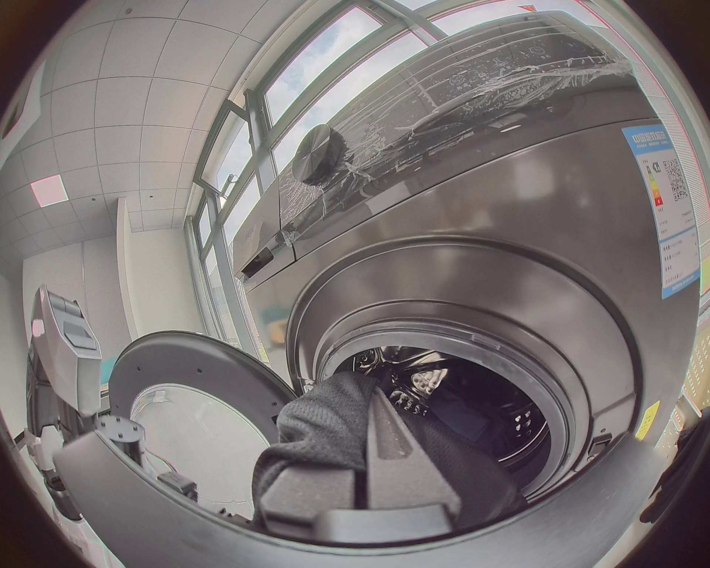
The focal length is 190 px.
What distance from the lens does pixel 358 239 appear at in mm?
161

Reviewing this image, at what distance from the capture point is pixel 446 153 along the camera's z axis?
4.03 inches

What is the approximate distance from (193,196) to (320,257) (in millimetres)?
3820

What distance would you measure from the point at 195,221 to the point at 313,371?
424.8 cm

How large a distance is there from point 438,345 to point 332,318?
120 millimetres

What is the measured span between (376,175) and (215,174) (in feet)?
10.579

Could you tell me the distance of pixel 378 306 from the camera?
0.583ft

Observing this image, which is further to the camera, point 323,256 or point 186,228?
point 186,228

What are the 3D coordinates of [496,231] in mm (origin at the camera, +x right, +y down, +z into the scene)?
(86, -32, 100)

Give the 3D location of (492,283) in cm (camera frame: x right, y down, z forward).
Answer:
(9.2, 0.0, 11.4)

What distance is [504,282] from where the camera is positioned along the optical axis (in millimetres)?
108

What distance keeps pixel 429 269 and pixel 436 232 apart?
0.095 feet

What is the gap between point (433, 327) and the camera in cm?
14.3

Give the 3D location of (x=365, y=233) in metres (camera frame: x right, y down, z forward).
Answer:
(0.008, -0.041, 0.156)

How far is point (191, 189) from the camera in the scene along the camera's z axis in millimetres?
2300

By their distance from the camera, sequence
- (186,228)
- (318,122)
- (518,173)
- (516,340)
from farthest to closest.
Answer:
(186,228)
(318,122)
(516,340)
(518,173)

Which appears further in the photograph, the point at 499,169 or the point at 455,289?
the point at 455,289

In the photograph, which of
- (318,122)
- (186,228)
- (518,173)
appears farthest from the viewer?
(186,228)

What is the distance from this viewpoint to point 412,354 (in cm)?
49.5

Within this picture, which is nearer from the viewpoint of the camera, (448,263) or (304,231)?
(448,263)

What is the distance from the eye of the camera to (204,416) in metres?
0.217

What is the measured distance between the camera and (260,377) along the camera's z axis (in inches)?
10.27

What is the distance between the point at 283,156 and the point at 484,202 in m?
1.738
